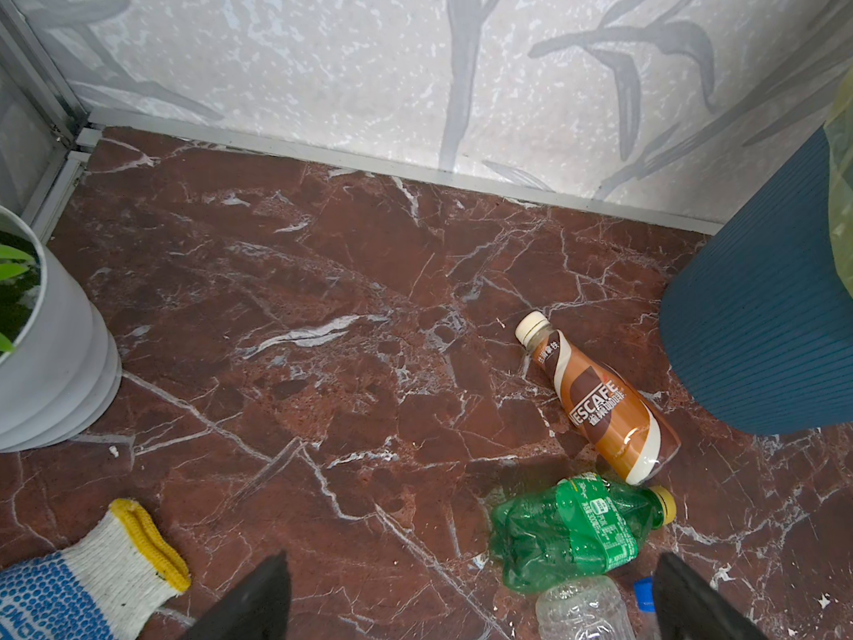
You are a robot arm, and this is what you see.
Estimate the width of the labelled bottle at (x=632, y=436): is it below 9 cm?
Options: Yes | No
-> Yes
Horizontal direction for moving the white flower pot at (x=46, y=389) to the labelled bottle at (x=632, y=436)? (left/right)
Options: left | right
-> right
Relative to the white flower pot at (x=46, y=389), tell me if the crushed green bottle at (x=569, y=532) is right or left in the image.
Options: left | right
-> right
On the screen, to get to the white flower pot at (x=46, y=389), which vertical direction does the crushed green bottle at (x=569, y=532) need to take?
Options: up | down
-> up
